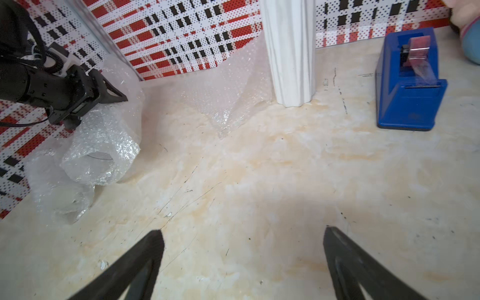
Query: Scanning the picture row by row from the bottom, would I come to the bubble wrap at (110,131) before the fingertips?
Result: no
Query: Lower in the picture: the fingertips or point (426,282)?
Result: point (426,282)
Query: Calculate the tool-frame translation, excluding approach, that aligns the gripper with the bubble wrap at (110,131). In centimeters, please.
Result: left by 25.2 centimeters; down by 3.0 centimeters
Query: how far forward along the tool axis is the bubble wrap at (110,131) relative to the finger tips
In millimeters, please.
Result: 235 millimeters
